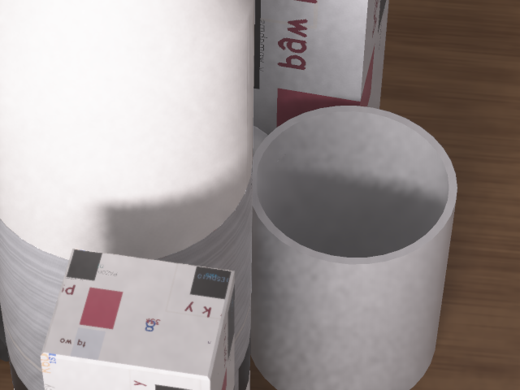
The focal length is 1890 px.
The range from the camera to pixel (45, 238) is fifty-eight centimetres.
From the viewpoint of this photo, pixel (76, 127) is fifty-four centimetres away.
Seen from the camera, the mug seen at (348, 211) lies at a depth of seventy-six centimetres.
The estimated depth of pixel (361, 381) from the camera is seventy-two centimetres.
Out of pixel (77, 36) and pixel (313, 373), the one further from the camera is pixel (313, 373).
The camera is separated from pixel (273, 280) by sixty-nine centimetres.
